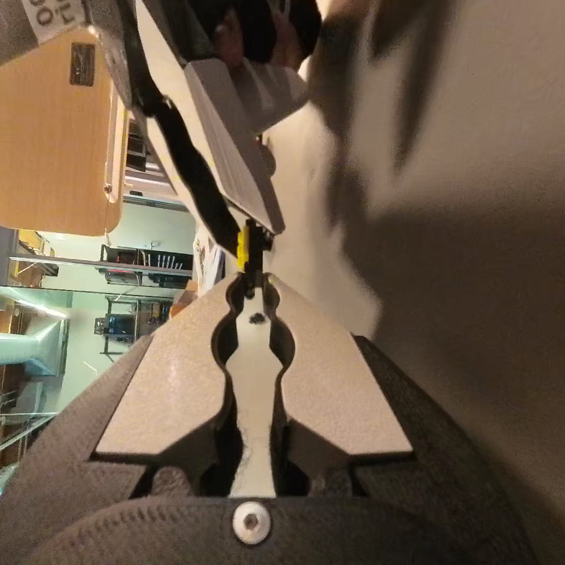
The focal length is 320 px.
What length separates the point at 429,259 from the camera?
0.343ft

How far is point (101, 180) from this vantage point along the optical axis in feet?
1.748

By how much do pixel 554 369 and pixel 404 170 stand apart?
0.255ft

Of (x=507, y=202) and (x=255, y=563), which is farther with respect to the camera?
(x=507, y=202)

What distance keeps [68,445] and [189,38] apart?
5.18 inches

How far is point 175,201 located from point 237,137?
4514mm

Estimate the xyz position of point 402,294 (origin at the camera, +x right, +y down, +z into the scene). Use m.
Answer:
(0.040, 0.005, 0.113)

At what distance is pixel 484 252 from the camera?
0.089m

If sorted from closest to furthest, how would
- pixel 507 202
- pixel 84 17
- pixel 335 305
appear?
pixel 507 202
pixel 335 305
pixel 84 17

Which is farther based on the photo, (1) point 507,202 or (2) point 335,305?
(2) point 335,305

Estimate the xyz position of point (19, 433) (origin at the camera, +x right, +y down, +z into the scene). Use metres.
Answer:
(-3.883, 2.228, 4.136)

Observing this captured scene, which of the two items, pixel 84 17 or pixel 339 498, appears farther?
pixel 84 17

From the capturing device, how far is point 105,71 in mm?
540

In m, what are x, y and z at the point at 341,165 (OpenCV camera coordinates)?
(0.027, -0.055, 0.161)

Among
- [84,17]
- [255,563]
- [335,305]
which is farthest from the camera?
[84,17]

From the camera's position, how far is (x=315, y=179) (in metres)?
0.185

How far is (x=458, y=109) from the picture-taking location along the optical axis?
0.339 feet

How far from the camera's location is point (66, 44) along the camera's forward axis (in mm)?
535

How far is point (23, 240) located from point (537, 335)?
600.6 cm

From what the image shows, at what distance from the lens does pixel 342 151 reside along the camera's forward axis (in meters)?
0.162

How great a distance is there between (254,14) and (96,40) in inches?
22.58

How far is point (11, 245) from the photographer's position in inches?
134.28

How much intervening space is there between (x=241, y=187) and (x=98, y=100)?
1.897 ft
